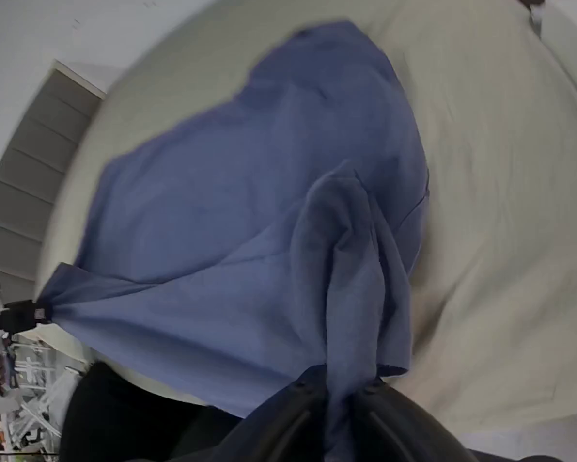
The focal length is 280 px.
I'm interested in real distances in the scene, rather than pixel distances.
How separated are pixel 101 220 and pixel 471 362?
1.966ft

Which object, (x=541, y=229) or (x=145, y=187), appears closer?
(x=541, y=229)

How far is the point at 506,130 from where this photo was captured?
17.0 cm

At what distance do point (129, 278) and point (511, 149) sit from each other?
1.483 feet

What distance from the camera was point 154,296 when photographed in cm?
27.3

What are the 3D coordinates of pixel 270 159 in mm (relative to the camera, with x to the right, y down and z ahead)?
(-19, -70, 267)

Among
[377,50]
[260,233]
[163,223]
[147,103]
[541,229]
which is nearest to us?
[541,229]

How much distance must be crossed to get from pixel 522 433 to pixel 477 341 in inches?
3.22

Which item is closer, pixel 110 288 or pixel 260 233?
pixel 260 233

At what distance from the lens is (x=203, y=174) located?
1.061ft

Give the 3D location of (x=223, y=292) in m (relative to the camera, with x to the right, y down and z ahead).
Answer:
(-0.058, 0.052, 0.232)

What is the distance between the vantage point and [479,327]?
143mm

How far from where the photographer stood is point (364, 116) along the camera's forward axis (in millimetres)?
225

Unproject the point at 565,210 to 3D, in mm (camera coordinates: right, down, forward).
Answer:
(197, -21, 129)

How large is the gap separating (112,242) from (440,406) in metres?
0.490

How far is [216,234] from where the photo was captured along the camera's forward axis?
0.898ft

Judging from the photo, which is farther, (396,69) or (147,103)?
(147,103)

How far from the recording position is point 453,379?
0.461 ft

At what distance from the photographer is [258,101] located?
305mm

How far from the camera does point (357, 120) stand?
226 millimetres

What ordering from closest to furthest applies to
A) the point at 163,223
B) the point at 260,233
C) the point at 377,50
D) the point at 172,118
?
1. the point at 260,233
2. the point at 377,50
3. the point at 163,223
4. the point at 172,118

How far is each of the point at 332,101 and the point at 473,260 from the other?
0.622 ft

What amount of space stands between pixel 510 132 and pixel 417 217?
0.379 feet
